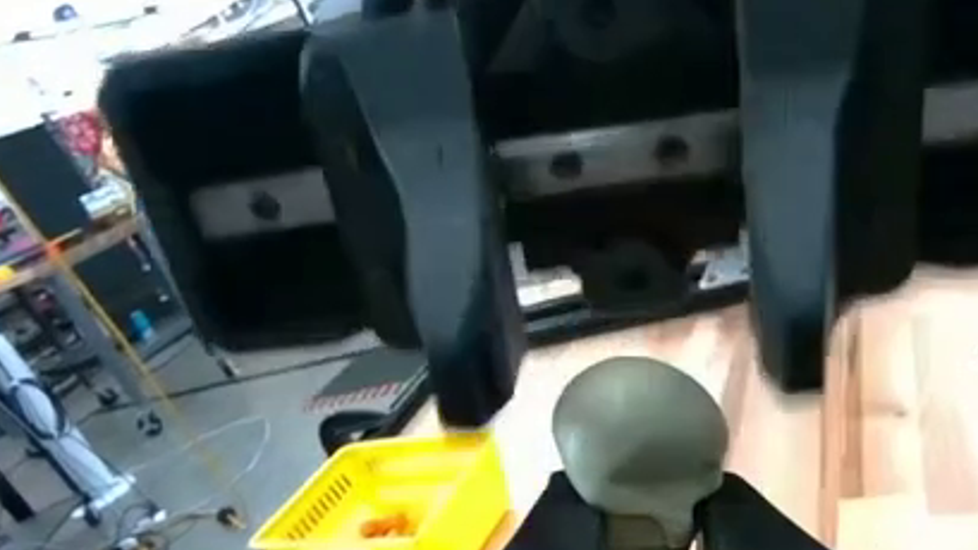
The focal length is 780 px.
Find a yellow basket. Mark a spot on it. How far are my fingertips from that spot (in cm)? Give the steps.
Where the fingertips would meet: pixel (650, 508), depth ≈ 11.0 cm
Yellow basket: pixel (383, 486), depth ≈ 59.4 cm
Forward = object depth - fingertip depth = 59.4 - 11.0 = 48.4 cm
Right of the fingertips ≈ -15.9 cm
Down from the fingertips ≈ 6.8 cm
Total distance = √(forward² + right² + down²) = √(48.4² + (-15.9)² + 6.8²) = 51.4 cm
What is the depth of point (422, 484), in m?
0.572
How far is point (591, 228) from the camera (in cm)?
15.7
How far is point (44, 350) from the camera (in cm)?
434.2
